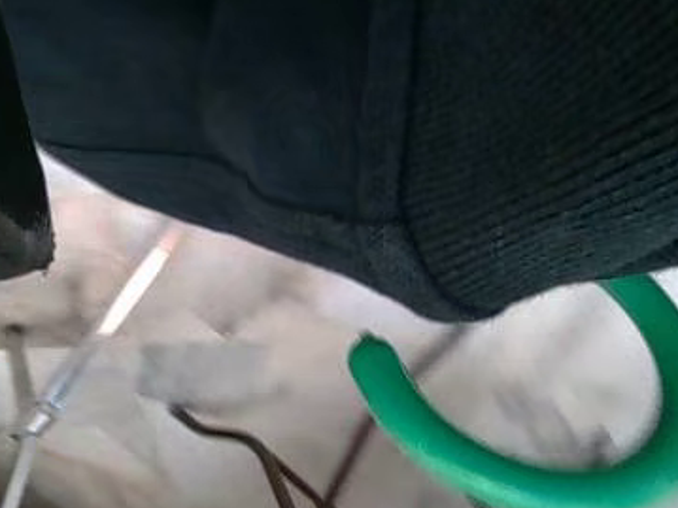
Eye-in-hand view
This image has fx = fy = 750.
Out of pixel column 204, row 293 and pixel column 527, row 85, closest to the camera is pixel column 527, row 85.
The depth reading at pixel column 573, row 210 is eight centimetres.
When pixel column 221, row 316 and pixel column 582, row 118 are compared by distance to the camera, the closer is pixel column 582, row 118.
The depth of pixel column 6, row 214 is nine centimetres.
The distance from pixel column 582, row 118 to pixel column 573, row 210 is one centimetre.
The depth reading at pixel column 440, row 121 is nine centimetres.
